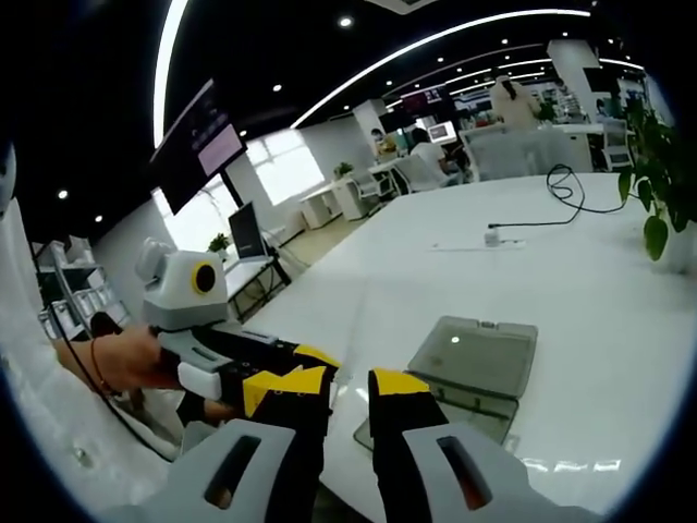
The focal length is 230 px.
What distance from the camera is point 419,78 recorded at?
165.98 inches

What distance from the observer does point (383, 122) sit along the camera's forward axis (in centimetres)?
343.4

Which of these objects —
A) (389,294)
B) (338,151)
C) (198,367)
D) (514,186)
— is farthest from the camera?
(338,151)

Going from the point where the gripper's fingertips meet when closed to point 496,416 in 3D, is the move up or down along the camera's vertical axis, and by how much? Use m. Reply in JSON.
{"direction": "down", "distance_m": 0.121}

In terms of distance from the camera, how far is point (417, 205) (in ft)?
3.331

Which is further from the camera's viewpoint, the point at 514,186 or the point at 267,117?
the point at 267,117

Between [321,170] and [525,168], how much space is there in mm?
5294

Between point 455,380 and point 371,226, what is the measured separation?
2.838 feet

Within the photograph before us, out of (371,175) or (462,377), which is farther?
(371,175)

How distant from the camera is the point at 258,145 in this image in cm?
469.1

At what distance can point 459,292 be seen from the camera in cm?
42.3

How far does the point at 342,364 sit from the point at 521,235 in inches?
20.47

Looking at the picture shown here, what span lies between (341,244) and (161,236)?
4647 millimetres

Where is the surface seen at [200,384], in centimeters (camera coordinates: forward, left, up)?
(10.5, 9.0, -7.2)

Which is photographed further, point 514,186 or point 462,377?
point 514,186

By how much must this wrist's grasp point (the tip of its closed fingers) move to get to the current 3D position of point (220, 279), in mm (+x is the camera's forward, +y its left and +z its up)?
(57, 119, 50)

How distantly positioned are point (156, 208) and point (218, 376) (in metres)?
5.356

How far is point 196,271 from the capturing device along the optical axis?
155 mm

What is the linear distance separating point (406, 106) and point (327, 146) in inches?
156.68

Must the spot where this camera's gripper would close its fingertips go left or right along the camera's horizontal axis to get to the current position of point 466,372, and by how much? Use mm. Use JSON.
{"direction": "right", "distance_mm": 148}

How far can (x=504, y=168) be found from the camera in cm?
122.7

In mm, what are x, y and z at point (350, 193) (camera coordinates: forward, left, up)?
(3895, -8, 1272)

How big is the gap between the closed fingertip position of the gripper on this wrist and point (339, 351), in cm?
33.2

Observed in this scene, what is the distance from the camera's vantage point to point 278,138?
4964 mm

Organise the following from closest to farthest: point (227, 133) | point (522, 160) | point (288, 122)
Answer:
1. point (227, 133)
2. point (522, 160)
3. point (288, 122)

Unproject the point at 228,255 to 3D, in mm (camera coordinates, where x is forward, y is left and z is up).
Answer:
(2737, 1602, 139)

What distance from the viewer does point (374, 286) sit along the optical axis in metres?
0.593
